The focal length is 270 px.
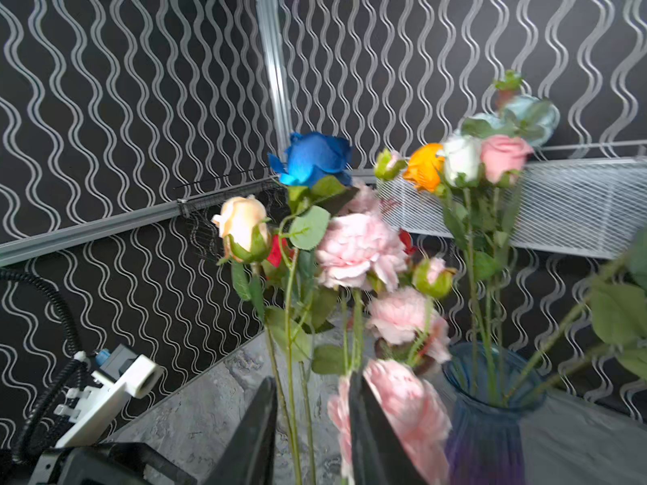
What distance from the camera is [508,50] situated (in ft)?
1.518

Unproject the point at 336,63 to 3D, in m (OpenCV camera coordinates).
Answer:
(0.031, -0.423, 0.681)

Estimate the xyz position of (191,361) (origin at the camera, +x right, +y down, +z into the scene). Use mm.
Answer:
(-356, 297, 724)

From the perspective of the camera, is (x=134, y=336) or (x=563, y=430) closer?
(x=563, y=430)

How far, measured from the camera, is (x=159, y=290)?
2.093ft

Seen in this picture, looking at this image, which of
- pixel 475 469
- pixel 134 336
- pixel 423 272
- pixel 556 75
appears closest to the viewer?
pixel 423 272

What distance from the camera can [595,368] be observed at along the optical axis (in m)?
0.514

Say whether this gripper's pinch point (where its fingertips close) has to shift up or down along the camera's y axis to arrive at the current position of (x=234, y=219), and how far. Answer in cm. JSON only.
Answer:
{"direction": "up", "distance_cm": 6.8}

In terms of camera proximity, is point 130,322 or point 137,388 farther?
point 130,322

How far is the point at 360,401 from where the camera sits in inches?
3.17

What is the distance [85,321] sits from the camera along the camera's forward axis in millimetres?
537

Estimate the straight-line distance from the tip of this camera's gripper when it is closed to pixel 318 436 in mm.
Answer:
506

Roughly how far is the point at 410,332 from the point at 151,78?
68.0 centimetres

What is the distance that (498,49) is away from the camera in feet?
1.543

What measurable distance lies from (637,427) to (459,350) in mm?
398

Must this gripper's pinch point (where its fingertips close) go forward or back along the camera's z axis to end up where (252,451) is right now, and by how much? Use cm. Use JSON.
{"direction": "back", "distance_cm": 3.3}

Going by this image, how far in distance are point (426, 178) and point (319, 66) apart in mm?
505

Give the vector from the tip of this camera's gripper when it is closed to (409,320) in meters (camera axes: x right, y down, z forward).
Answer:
(0.073, 0.011, 0.132)

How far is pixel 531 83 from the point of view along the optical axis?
1.493 feet

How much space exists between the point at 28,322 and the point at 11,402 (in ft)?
0.449

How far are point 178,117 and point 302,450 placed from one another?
0.698 meters

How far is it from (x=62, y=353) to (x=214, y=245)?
35.8cm

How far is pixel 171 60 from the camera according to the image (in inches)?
23.08

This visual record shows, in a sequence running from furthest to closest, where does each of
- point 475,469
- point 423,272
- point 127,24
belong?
point 127,24 > point 475,469 > point 423,272

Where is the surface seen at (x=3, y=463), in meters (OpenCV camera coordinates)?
(-0.256, 0.165, 0.211)

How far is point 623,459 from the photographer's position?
1.428ft

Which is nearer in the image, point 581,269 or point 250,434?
point 250,434
